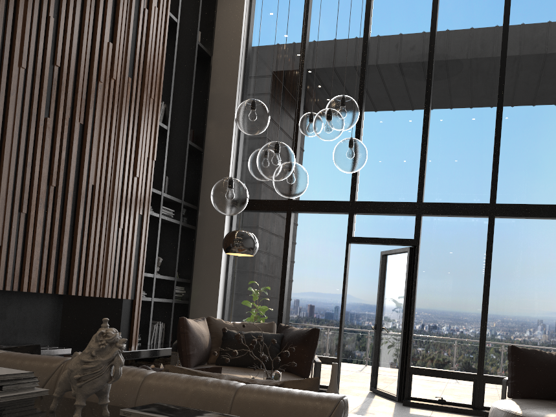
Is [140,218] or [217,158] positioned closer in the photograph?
[140,218]

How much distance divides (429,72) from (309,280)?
3.04m

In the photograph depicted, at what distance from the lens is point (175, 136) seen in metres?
7.78

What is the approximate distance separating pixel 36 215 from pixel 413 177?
455 cm

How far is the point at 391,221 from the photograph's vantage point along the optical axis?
289 inches

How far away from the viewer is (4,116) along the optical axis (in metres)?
4.62

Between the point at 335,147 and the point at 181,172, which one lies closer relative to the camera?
the point at 335,147

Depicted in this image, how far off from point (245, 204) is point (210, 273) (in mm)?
4355

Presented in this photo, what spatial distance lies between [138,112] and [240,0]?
293 cm

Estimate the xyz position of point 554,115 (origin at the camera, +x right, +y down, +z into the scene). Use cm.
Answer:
(328, -108, 696)

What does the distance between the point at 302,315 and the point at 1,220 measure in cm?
412

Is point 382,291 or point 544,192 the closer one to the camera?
point 544,192

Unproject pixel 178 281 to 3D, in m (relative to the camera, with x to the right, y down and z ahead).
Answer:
(-1.34, 0.97, 7.54)

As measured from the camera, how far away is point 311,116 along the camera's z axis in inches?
160

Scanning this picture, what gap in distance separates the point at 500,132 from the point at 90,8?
4.75 m

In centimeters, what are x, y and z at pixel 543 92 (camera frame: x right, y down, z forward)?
(317, -137, 705)

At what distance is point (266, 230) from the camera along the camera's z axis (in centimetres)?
790

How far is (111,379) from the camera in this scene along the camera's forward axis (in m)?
1.53

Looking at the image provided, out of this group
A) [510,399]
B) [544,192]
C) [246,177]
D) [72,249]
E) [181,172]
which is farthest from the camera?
[246,177]

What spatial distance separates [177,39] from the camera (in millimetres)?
7466

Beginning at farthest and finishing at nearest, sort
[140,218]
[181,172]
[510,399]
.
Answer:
[181,172] > [140,218] > [510,399]

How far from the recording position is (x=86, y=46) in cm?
558

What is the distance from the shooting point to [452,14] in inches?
300
